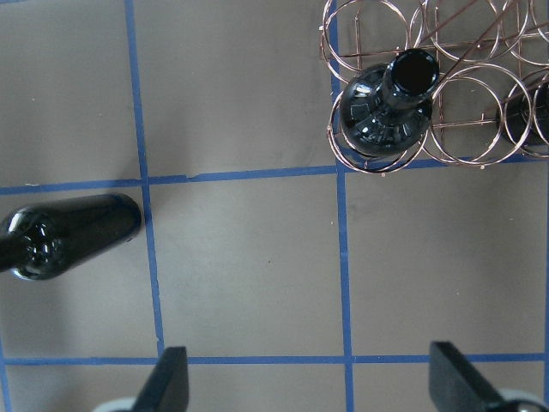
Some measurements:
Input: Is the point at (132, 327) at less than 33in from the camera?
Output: Yes
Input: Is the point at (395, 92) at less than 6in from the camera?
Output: No
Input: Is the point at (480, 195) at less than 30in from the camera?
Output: Yes
